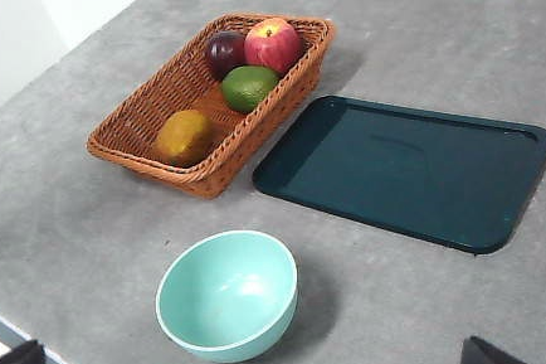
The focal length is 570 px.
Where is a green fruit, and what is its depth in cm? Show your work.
Location: (248, 87)
Opposite edges: (227, 106), (263, 67)
Apparent span = √((263 − 227)² + (106 − 67)²) = 53 px
Real span ≈ 6.2 cm
Distance = focal length × real span / apparent span = 570 × 6.2 / 53 = 66.7 cm
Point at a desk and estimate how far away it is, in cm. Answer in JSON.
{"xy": [444, 335], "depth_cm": 43.7}
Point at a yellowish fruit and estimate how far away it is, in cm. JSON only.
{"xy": [181, 135], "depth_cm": 62.4}
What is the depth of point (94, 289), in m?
0.576
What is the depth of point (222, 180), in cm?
60.1
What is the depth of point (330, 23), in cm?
67.8
